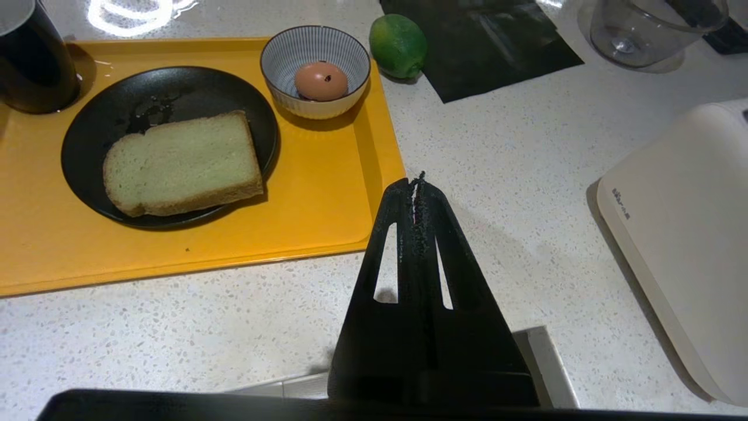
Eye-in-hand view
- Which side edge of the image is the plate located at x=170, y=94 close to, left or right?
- left
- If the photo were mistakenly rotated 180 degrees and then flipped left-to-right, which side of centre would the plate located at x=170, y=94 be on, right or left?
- left
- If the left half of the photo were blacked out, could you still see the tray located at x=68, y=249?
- no
